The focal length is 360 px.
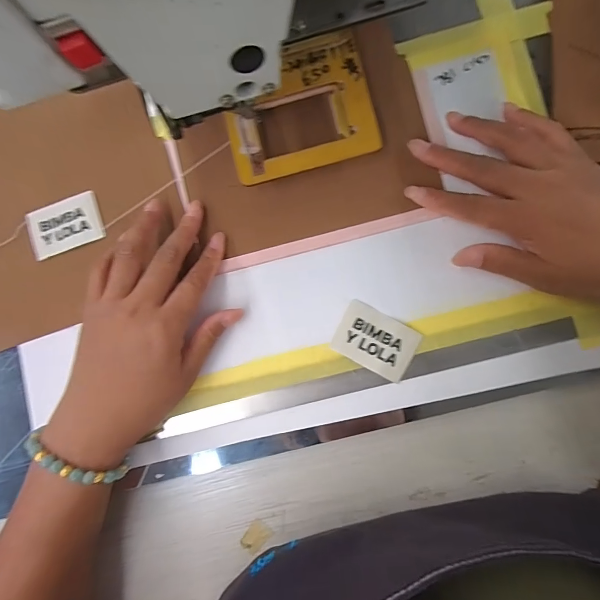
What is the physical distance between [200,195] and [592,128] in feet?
0.947

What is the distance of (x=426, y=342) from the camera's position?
26.5cm

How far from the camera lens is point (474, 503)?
0.214 m

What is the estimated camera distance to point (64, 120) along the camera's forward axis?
37.4 cm

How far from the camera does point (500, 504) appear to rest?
0.676ft

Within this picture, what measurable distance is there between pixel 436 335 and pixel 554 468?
13.4cm

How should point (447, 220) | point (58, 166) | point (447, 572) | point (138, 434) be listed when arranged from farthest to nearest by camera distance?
point (58, 166), point (447, 220), point (138, 434), point (447, 572)

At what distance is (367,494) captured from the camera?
0.908ft

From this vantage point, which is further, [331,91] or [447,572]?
[331,91]

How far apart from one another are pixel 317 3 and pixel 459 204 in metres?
0.186

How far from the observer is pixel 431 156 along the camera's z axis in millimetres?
264

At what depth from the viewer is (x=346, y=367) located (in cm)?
26.7

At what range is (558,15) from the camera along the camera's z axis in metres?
0.269

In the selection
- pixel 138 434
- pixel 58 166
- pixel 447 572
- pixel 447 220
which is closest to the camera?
pixel 447 572

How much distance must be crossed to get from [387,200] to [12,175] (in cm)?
34.2

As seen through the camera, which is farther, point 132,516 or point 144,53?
point 132,516

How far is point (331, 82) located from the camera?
0.265m

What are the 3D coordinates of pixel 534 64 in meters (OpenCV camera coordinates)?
(0.180, -0.180, 0.276)

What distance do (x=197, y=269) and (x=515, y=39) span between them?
29.8 centimetres

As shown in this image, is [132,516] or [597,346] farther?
[132,516]

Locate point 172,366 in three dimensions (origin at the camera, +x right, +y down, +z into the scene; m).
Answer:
(-0.087, 0.045, 0.245)

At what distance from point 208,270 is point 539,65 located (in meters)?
0.294

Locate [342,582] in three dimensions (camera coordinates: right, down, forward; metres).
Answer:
(0.022, 0.143, 0.183)
